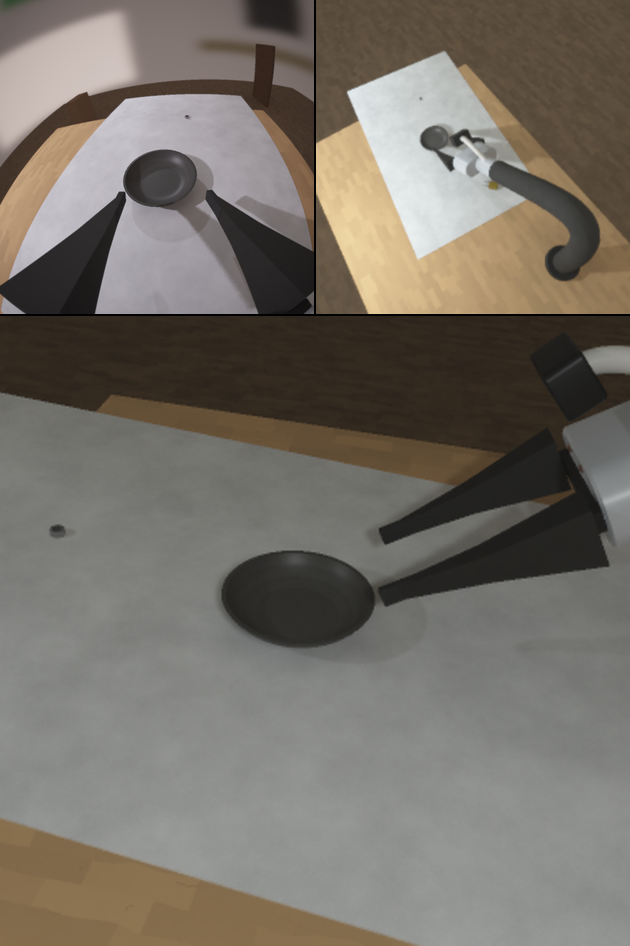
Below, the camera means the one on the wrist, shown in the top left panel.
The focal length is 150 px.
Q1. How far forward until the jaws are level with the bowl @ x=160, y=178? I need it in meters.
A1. To be level with the bowl @ x=160, y=178, the gripper must still advance 0.067 m.

